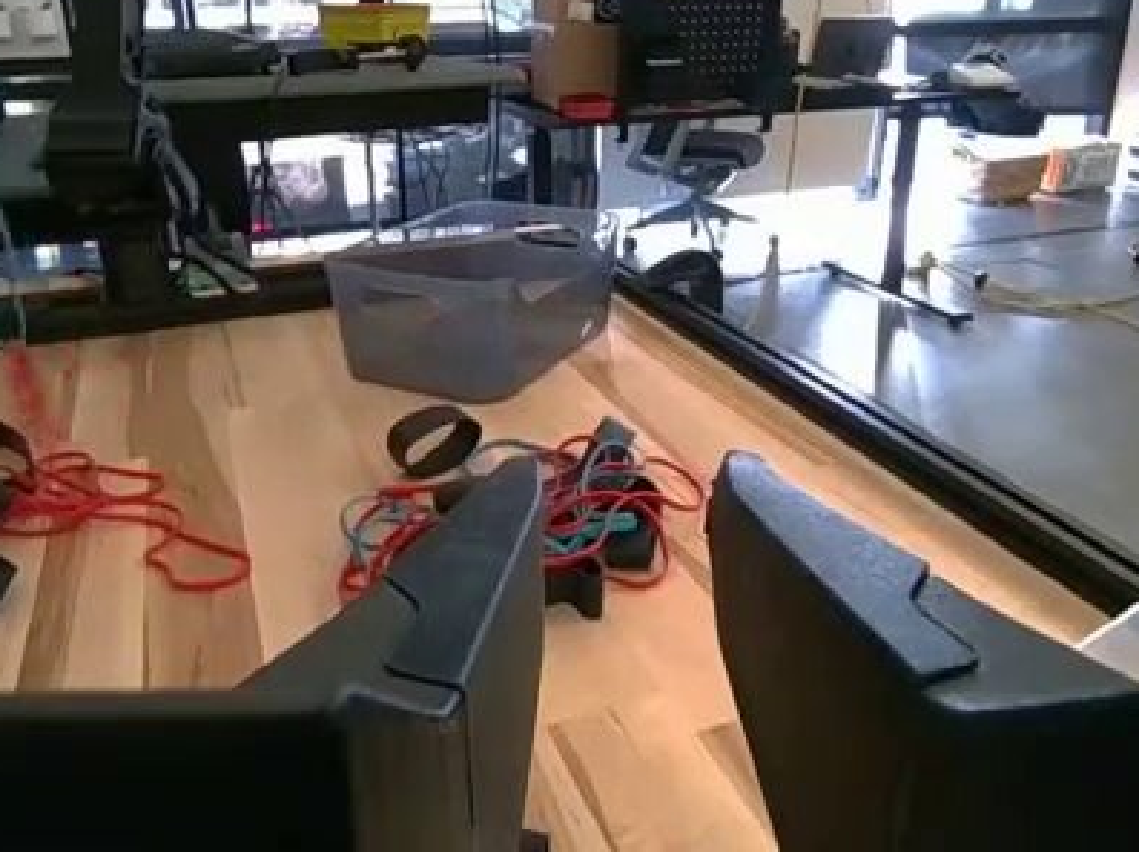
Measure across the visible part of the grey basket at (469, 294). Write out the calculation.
Real span ≈ 19.5 cm
Opposite edges: (334, 301), (609, 301)
Span in the image = 609 - 334 = 275 px
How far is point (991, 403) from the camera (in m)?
2.617
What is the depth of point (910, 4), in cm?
438.1
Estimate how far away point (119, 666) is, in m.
0.350
